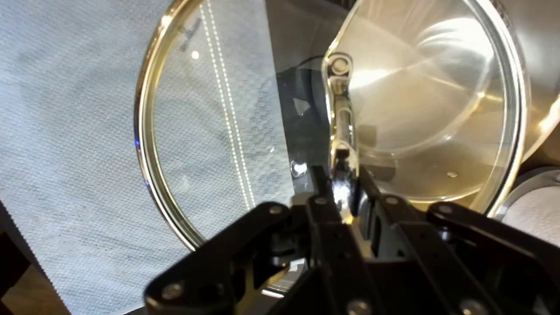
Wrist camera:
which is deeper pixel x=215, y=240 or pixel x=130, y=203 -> Pixel x=130, y=203.
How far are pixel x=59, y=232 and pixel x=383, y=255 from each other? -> 0.424 metres.
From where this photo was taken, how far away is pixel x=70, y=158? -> 0.372 metres.
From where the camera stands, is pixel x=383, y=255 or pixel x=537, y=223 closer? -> Pixel x=383, y=255.
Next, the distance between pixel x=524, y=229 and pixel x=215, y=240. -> 0.549 metres.
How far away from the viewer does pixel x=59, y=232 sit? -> 0.402 metres.
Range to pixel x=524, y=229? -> 0.484 metres.
